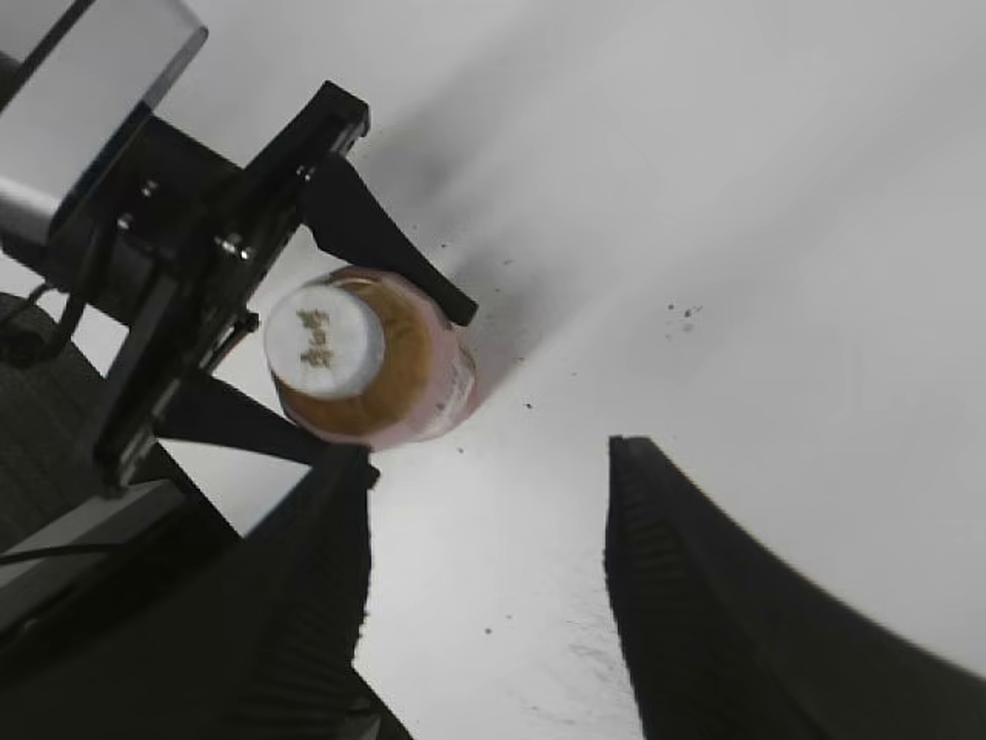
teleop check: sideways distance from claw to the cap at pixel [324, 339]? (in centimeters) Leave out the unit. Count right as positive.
-4.2

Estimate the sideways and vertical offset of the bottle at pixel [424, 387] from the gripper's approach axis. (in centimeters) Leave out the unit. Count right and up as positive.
(-1.8, -3.4)

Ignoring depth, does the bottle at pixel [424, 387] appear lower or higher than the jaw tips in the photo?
higher

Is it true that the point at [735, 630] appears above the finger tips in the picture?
no

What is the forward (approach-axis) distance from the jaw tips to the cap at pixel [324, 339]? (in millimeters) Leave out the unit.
81

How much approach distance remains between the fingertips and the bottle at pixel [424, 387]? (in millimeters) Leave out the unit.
103

